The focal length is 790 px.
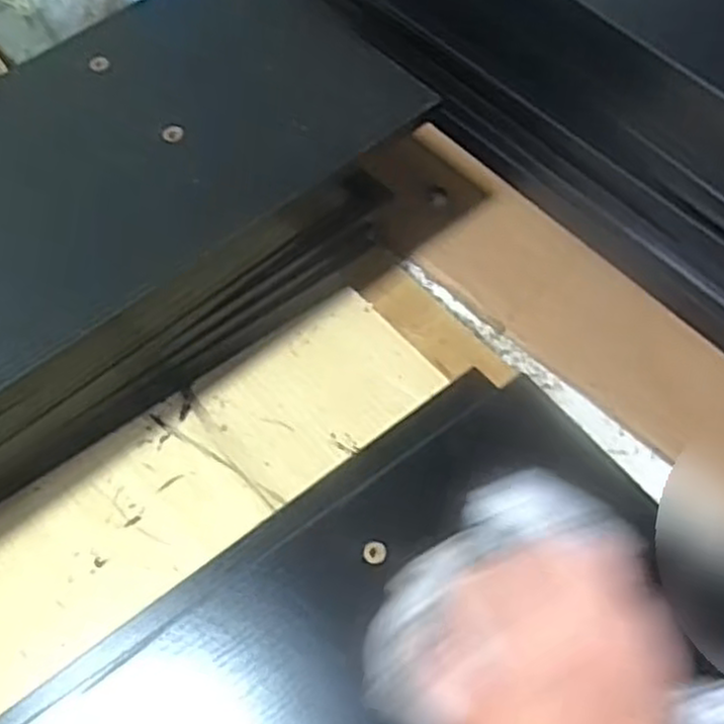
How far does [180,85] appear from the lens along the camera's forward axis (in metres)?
0.533

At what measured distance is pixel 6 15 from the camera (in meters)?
0.625

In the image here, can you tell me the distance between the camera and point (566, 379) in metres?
0.563

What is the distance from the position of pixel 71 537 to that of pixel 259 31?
1.166 ft

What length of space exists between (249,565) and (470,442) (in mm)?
147

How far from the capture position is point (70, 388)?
473 mm

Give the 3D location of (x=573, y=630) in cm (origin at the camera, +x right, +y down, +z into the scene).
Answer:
(8.6, 11.0, 31.4)

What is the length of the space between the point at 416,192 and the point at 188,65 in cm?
21.4

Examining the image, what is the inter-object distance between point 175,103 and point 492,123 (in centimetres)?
22.6

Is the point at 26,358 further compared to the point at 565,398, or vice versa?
the point at 565,398

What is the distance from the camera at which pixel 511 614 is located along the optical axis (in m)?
0.327

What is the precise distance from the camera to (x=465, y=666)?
326 millimetres

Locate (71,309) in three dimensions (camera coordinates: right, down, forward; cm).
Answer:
(-16.8, -2.9, 45.3)

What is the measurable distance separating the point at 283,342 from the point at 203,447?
97 mm

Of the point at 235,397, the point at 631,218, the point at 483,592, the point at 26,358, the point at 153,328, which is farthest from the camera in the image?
the point at 631,218

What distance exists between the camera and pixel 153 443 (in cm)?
52.4

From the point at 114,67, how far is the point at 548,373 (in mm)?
362

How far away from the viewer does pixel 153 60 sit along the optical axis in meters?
0.543

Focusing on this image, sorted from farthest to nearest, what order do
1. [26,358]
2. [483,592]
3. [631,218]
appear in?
[631,218] → [26,358] → [483,592]

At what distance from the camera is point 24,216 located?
481mm

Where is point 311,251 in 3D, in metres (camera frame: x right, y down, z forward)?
(-0.035, -0.073, 0.545)

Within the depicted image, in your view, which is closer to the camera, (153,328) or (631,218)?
(153,328)

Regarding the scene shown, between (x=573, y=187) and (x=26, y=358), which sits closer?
(x=26, y=358)
